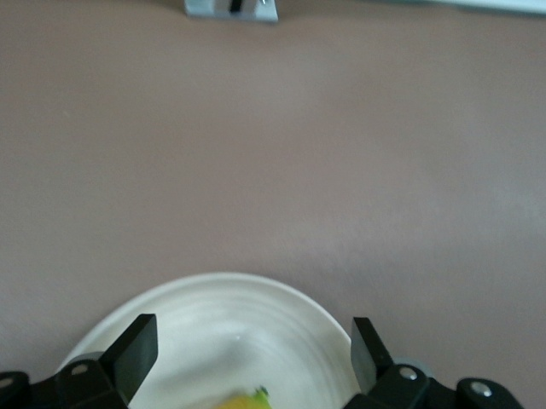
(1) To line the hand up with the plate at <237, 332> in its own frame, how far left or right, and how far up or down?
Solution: Left by 1.4 cm, then down by 2.2 cm.
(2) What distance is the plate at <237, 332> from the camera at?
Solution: ~21.2 cm.
